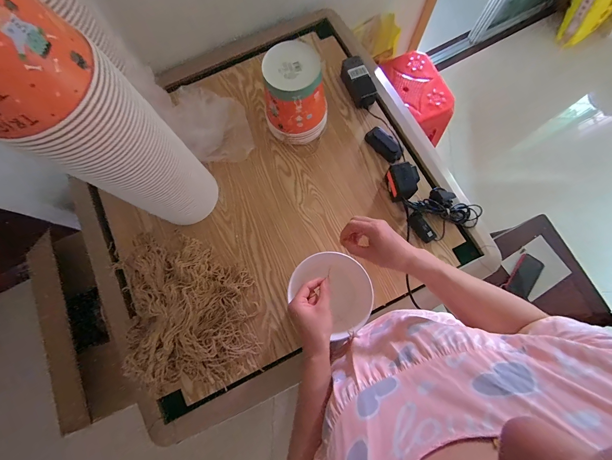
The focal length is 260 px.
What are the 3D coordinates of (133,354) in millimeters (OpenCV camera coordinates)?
(-367, 265, 558)

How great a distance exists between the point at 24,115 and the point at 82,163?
132 millimetres

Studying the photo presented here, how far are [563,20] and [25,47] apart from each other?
2.57 meters

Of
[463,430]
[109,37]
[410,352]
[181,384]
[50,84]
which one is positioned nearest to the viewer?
[463,430]

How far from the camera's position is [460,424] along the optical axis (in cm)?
23.3

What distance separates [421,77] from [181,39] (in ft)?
2.69

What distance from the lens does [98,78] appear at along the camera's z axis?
0.35 metres

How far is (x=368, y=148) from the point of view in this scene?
27.55 inches

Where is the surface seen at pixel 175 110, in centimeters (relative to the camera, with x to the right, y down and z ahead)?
(-30.5, -27.9, 61.4)

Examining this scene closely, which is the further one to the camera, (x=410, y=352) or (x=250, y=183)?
(x=250, y=183)

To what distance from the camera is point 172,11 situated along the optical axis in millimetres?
815

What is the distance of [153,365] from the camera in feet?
1.81

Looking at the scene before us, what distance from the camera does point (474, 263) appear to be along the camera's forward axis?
0.64 meters

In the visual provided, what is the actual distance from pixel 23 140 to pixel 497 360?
585 mm

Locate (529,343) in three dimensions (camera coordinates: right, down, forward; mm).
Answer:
(235, 119, 276)

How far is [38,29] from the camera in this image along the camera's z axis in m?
0.25

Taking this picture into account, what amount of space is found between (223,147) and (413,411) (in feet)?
2.19

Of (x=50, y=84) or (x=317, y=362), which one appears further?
(x=317, y=362)

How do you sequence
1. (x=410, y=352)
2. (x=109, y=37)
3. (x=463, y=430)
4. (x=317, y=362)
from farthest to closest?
(x=109, y=37) → (x=317, y=362) → (x=410, y=352) → (x=463, y=430)

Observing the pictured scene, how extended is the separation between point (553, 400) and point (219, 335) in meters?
0.56

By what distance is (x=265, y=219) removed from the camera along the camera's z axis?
669mm

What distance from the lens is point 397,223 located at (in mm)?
659

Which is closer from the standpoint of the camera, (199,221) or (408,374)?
(408,374)
